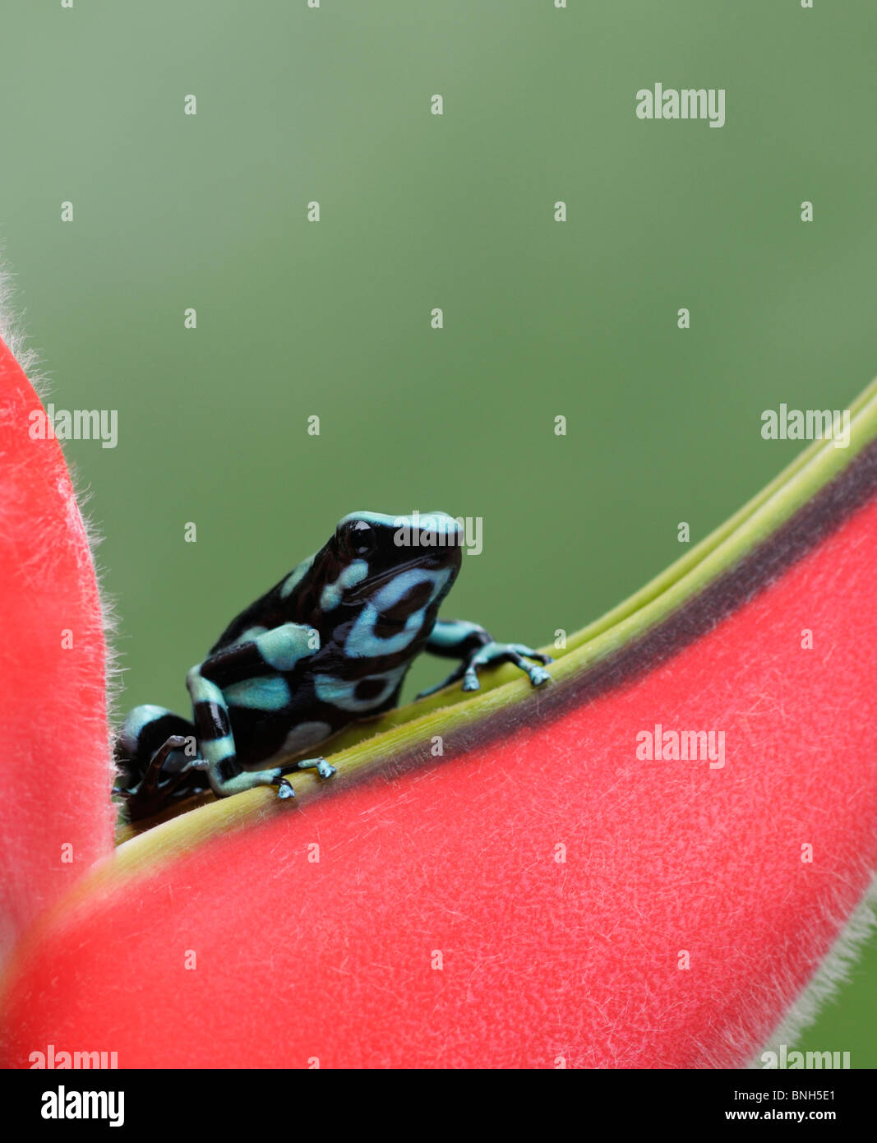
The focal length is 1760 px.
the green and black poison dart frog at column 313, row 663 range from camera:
129 millimeters
